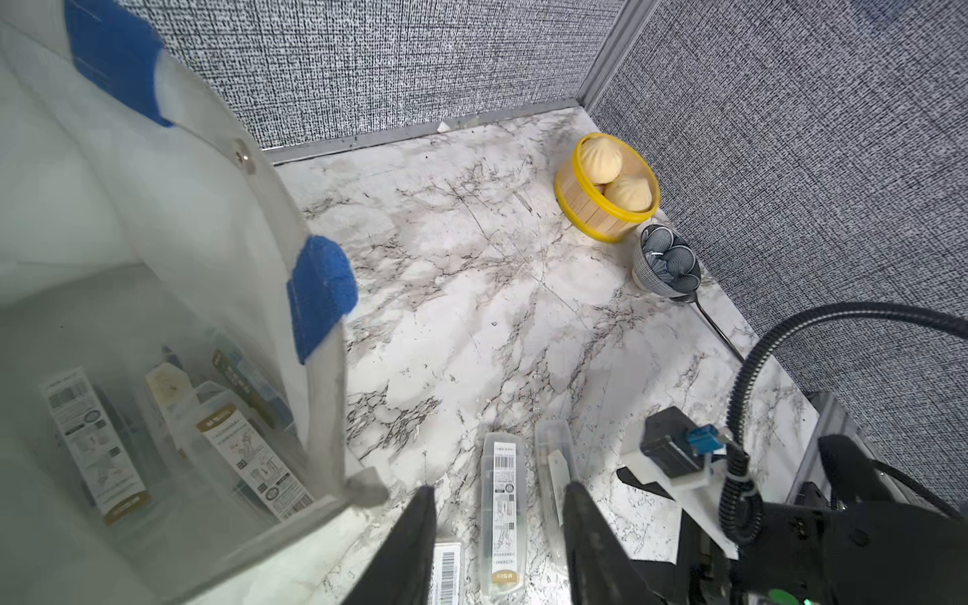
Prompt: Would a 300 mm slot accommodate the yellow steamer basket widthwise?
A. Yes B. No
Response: A

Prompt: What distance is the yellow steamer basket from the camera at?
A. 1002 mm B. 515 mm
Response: B

